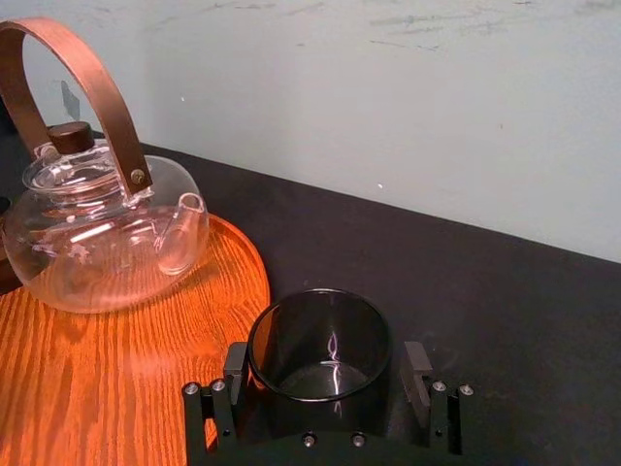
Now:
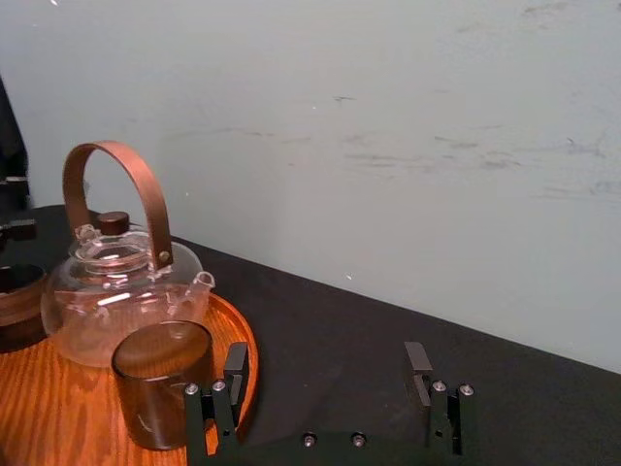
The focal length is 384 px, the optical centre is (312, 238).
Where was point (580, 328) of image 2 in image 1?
out of view
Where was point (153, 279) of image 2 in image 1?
[130, 205]
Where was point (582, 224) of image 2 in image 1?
out of view
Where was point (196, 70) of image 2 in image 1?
out of view
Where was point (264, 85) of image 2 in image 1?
out of view
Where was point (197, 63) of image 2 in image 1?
out of view
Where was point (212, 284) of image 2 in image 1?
[200, 209]
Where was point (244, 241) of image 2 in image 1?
[253, 151]
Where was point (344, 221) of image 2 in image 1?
[373, 116]
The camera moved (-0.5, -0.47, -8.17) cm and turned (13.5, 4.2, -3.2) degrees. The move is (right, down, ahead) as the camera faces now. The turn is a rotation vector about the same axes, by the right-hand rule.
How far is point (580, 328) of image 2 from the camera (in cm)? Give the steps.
Same point in image 1: out of view, so can't triangulate
Depth ≈ 34.9 cm
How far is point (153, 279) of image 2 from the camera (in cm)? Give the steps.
Same point in image 1: (130, 205)
Lens distortion: small
With the camera's turn undone = (130, 205) rotated by (-13.5, -4.2, 3.2) degrees = (93, 285)
Shift in x = 93 - 153 = -60 px
Pixels from centre = 93 - 312 = -219 px
Depth = (focal length * move right - pixels from centre * move ahead) / shift = (384 * (-0.5) - (-219) * (-8.17)) / (-60) = (-192 - 1789.23) / (-60) = -1981.23 / (-60) = 33.0 cm
